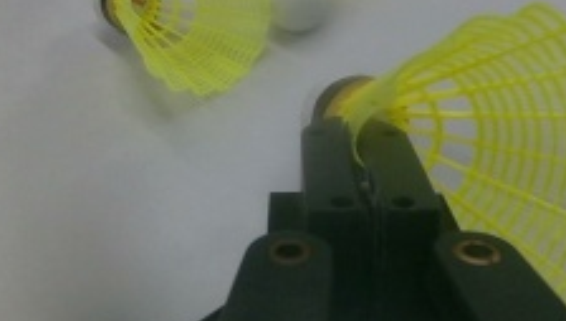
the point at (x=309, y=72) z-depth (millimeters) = 223
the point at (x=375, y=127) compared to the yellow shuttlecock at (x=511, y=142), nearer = point at (x=375, y=127)
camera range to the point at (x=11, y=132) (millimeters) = 218
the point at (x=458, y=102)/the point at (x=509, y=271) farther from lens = point at (x=458, y=102)
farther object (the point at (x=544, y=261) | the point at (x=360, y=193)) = point at (x=544, y=261)
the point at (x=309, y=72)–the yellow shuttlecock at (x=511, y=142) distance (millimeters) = 91
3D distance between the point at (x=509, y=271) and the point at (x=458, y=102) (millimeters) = 108
